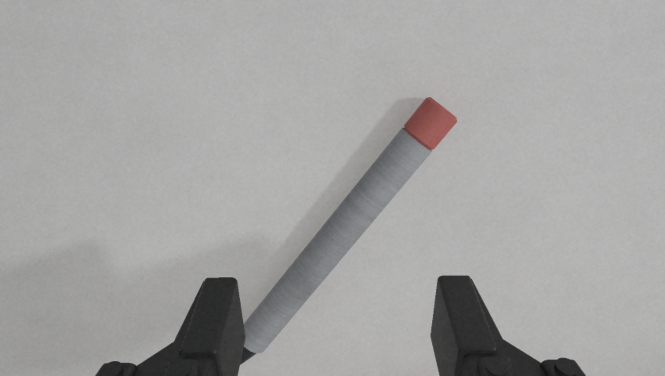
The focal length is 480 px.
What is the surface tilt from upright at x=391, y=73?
90°
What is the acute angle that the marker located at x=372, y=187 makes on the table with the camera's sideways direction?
53°
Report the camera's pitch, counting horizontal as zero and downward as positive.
66°
